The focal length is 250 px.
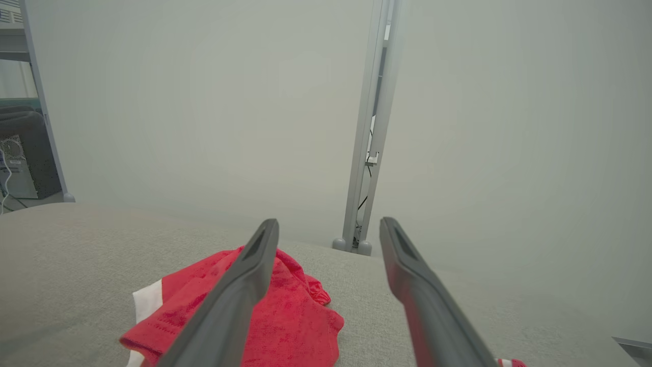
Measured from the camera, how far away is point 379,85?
0.599 metres

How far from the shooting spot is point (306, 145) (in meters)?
0.664

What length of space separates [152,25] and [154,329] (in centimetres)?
77.6

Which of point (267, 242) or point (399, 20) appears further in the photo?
point (399, 20)

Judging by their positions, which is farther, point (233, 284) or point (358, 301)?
point (358, 301)

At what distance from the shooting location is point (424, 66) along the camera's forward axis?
0.561 m

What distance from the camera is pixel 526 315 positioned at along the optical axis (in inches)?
12.99

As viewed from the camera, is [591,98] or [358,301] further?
[591,98]

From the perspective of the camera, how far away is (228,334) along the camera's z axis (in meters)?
0.064

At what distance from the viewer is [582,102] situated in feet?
1.706

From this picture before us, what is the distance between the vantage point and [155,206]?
0.809 m

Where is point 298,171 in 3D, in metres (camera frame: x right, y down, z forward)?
(-0.074, -0.089, 0.691)

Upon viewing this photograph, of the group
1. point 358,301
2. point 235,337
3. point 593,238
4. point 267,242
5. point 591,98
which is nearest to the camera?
point 235,337

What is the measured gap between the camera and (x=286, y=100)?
2.081 ft

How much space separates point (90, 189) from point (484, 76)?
1.202m

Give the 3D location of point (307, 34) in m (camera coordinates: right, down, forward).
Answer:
(-0.041, -0.390, 0.576)

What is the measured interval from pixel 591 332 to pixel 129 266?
61.5 cm

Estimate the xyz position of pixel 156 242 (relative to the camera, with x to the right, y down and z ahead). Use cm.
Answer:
(-26.3, 6.1, 38.9)

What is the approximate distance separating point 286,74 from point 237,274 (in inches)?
25.08

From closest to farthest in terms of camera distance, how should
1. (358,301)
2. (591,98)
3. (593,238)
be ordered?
(358,301) < (591,98) < (593,238)

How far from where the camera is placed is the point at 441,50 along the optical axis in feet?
1.785

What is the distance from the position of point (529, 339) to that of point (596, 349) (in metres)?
0.089

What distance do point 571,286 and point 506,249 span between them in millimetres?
217
